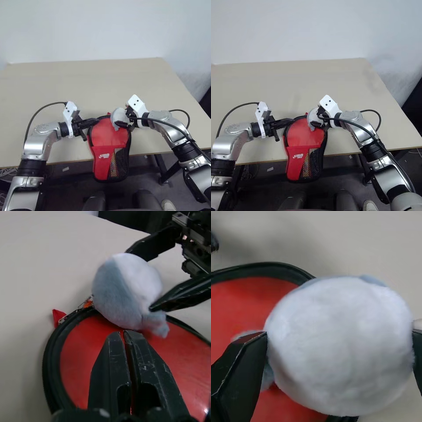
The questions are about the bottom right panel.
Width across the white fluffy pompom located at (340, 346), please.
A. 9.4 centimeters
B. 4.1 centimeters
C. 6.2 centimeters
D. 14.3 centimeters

C

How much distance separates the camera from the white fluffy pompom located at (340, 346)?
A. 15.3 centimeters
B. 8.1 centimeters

B

